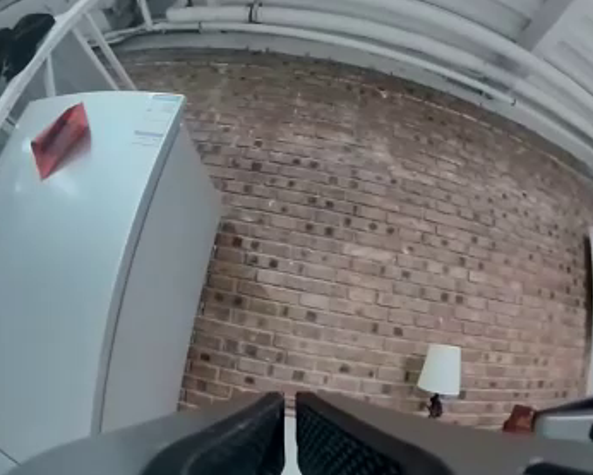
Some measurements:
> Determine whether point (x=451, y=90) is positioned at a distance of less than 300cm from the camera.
yes
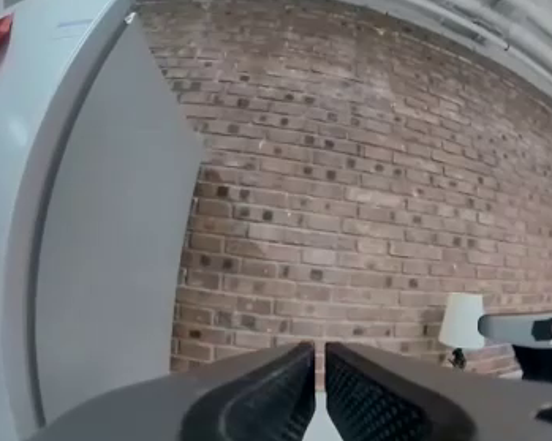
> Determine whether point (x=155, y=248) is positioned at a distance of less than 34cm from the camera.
no
